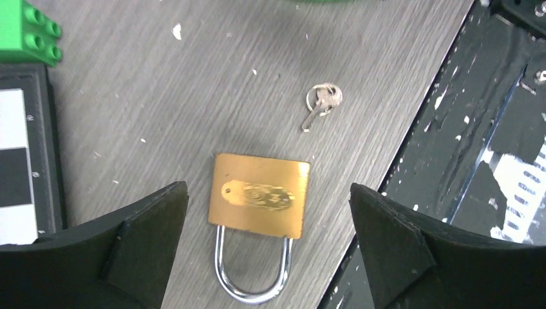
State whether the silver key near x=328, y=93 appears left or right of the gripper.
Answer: right
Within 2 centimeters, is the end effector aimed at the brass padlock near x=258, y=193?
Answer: No.
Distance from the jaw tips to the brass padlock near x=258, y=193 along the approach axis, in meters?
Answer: 0.017
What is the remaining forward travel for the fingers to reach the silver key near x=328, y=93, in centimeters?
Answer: 9.1
